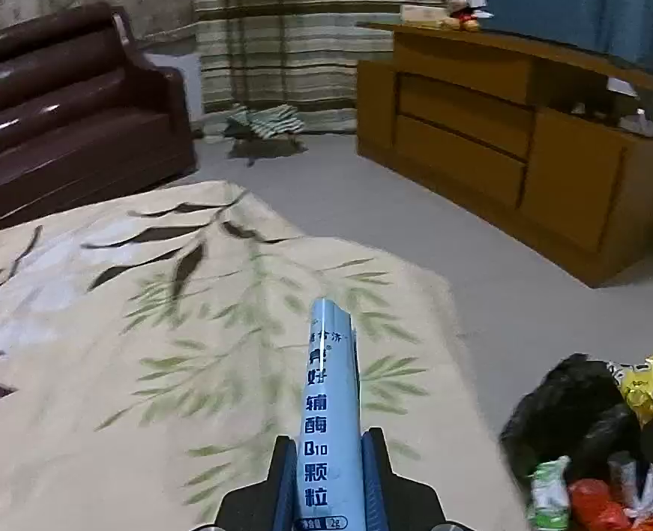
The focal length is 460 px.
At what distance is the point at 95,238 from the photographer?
0.415 metres

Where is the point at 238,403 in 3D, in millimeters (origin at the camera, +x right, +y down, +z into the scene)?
(-45, 69, 224)

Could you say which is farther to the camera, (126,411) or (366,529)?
(126,411)

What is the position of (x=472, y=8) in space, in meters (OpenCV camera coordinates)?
(0.568, -1.047, 1.571)

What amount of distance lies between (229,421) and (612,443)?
1.205 ft

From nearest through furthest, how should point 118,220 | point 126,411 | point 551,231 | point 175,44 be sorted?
point 126,411
point 118,220
point 551,231
point 175,44

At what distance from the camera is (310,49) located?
228.5 cm

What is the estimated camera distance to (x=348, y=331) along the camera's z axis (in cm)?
13.7

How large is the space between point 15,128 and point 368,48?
1814mm

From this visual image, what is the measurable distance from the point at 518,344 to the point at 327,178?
3.975ft

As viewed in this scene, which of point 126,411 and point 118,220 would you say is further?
point 118,220

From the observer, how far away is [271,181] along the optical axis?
2.037 metres

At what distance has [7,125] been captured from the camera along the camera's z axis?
1758 millimetres

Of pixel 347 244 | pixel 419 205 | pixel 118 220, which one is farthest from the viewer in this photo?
pixel 419 205

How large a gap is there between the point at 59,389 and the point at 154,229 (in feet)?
0.696

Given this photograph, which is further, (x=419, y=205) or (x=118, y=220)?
(x=419, y=205)

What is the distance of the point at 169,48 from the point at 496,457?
2.763 metres

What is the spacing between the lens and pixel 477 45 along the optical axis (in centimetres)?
136.1

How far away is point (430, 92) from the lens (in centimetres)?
168.1

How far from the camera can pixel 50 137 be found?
1.825 m

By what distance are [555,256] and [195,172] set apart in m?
1.670

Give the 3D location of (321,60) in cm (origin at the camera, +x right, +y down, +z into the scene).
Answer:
(-2.8, -111.3, 231.6)

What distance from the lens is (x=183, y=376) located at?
24.0 centimetres
